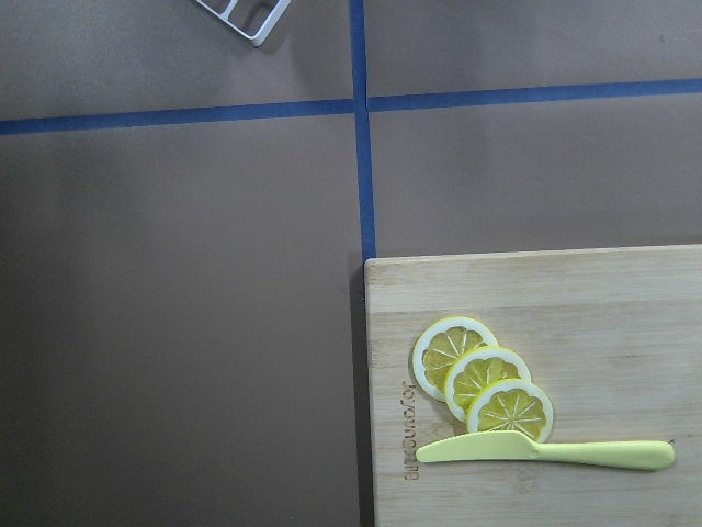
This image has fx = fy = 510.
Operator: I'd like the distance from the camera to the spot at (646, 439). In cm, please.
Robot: 34.8 cm
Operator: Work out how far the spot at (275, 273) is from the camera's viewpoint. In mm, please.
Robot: 361 mm
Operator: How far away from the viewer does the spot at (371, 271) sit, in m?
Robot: 0.345 m
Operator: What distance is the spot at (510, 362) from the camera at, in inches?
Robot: 13.4 in
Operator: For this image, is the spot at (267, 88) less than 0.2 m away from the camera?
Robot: nope
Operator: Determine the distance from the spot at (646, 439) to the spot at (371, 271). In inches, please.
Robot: 8.7 in
